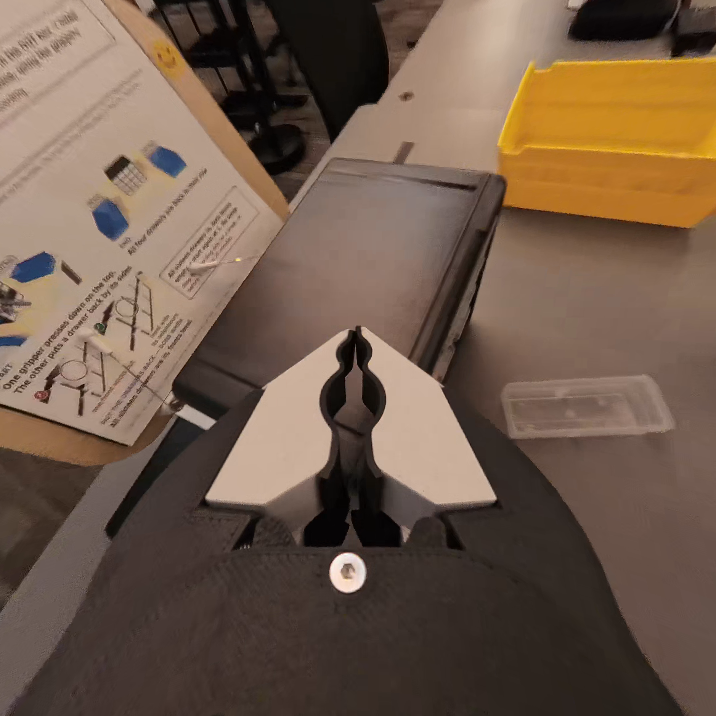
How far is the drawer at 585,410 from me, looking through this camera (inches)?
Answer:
14.0 inches
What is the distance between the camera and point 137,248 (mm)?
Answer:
266 millimeters
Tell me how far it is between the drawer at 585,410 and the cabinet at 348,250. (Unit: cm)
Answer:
32.8 centimeters
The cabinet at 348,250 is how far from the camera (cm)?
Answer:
23.6 centimeters
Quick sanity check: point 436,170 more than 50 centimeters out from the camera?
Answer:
no
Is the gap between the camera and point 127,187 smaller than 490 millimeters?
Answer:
yes
